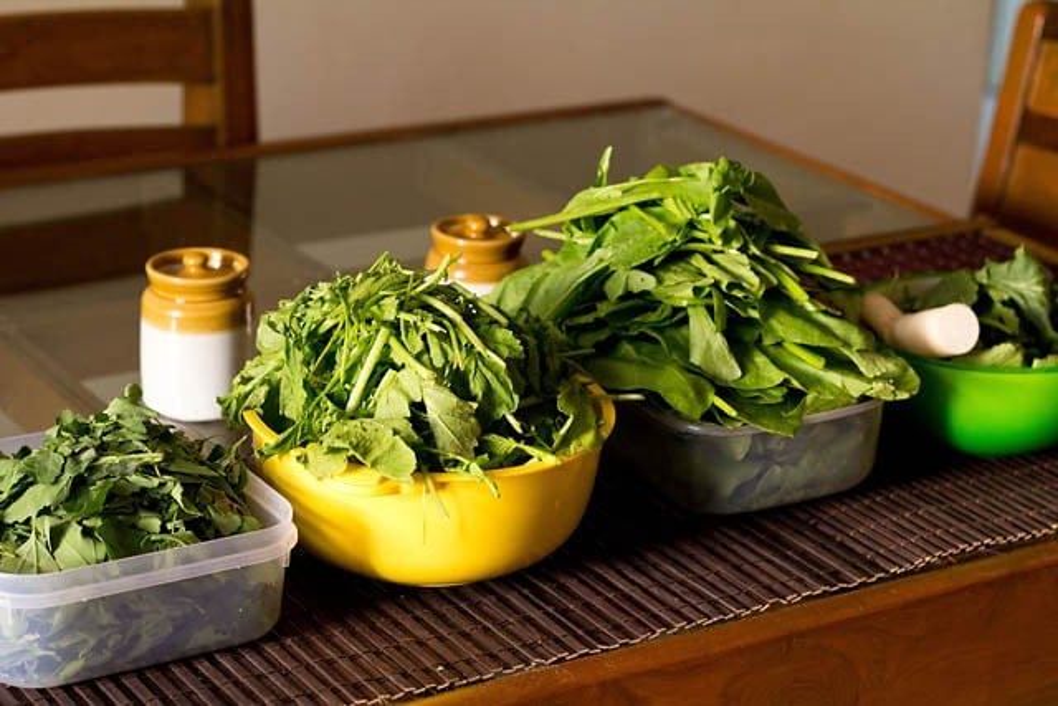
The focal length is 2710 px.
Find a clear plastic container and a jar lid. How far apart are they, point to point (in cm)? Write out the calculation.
Clear plastic container: pixel (746, 457), depth ≈ 205.8 cm
Jar lid: pixel (197, 273), depth ≈ 214.0 cm
Offset in the image plane ≈ 45.0 cm
Depth offset = 214.0 - 205.8 = 8.2 cm
Distance = √(offset in the image plane² + depth offset²) = √(45.0² + 8.2²) = 45.7 cm
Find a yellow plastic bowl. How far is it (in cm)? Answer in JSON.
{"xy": [435, 515], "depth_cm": 190.7}
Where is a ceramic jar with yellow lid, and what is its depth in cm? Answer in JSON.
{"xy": [194, 329], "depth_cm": 212.2}
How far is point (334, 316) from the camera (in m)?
1.95
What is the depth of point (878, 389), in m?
2.08
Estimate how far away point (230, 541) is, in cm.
184.9
